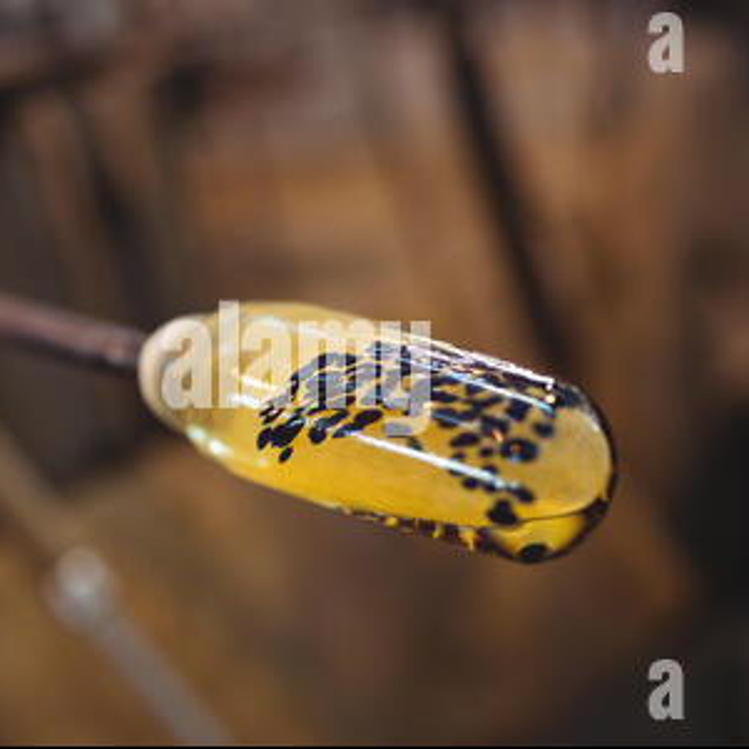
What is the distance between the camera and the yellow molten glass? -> The z-distance from the camera to the yellow molten glass is 38.6 cm.
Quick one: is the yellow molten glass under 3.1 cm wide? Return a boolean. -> false
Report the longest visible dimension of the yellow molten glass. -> Taking its longest dimension, the yellow molten glass measures about 15.0 cm.
